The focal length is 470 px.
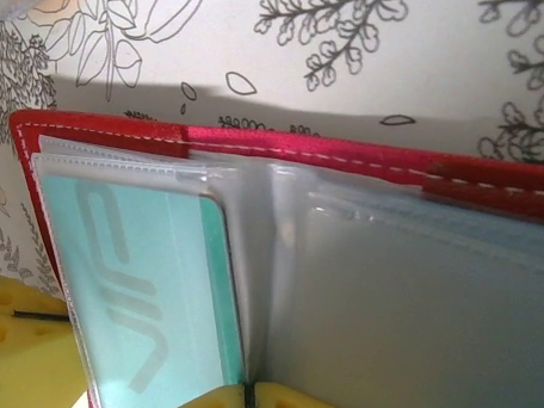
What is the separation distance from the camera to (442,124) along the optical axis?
65mm

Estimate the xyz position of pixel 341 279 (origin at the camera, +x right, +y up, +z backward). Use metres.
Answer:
(0.012, -0.013, -0.079)

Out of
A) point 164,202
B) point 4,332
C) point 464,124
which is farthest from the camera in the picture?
point 4,332

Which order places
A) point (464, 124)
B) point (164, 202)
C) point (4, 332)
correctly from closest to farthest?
point (464, 124)
point (164, 202)
point (4, 332)

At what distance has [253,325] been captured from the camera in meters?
0.091

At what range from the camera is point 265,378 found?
0.316ft

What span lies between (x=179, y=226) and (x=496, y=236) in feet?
0.177

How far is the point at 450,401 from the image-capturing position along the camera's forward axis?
2.91 inches

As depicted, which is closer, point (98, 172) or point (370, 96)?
point (370, 96)

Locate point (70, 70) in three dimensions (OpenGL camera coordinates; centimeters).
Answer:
(-5.0, 3.3, -11.3)

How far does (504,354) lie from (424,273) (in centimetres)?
1.5

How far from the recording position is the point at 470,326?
68mm

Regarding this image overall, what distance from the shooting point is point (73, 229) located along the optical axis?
4.16 inches

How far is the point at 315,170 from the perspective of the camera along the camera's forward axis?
0.077 meters

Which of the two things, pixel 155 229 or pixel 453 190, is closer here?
pixel 453 190

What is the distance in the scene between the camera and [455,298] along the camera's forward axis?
0.224ft

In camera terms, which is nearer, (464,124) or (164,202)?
(464,124)

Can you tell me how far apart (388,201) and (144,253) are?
5.2 cm

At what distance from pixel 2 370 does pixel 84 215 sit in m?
0.040

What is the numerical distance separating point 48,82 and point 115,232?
0.167ft

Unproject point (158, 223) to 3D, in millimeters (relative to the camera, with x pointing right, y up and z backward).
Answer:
(-23, -4, -91)

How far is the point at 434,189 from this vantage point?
0.218ft

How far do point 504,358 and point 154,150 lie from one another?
7.2 centimetres
